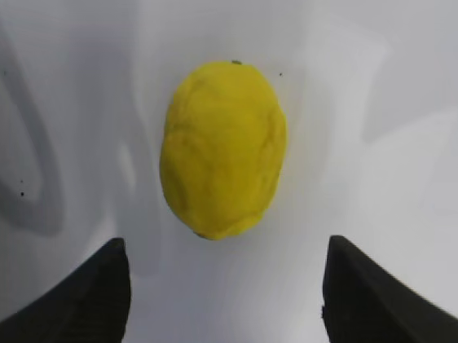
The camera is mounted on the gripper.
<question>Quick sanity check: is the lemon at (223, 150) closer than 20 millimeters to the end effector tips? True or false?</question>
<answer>false</answer>
